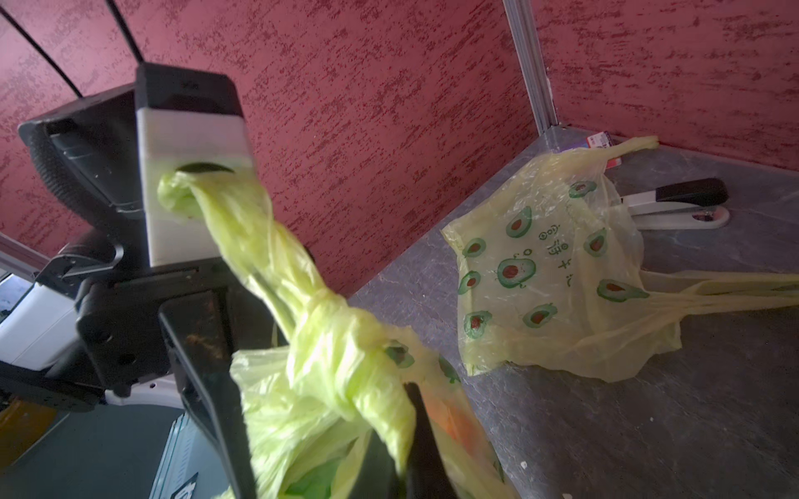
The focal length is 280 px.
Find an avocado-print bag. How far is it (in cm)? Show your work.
Position in the image: (562, 304)
Edges: (600, 148), (639, 370)
Apparent span = √((639 - 600)² + (370 - 148)²) = 225 px
Actual span ≈ 34.0 cm
Depth = focal length · actual span / apparent span = 280 · 34.0 / 225 = 42.3 cm
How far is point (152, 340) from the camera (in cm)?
13.0
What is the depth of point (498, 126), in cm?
70.2
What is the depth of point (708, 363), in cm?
30.7
